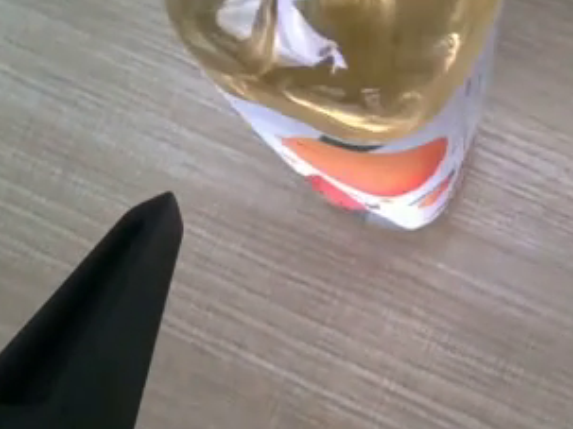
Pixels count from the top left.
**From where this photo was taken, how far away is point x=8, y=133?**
0.294 m.

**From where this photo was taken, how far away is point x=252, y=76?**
0.114 m.

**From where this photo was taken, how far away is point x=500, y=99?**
0.242 m.

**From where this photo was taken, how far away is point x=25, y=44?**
0.302 m.

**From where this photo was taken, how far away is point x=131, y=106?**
0.282 m.

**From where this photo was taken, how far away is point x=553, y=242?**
0.226 m.

